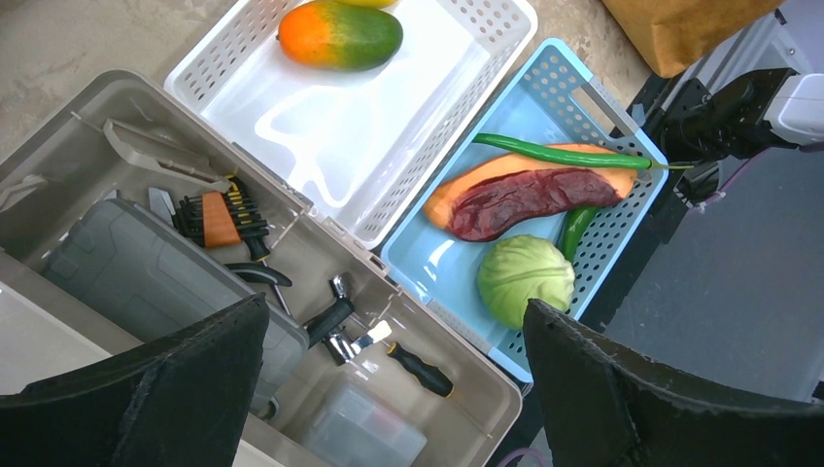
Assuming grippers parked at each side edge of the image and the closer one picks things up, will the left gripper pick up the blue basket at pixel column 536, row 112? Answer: no
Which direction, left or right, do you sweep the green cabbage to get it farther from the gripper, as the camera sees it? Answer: right
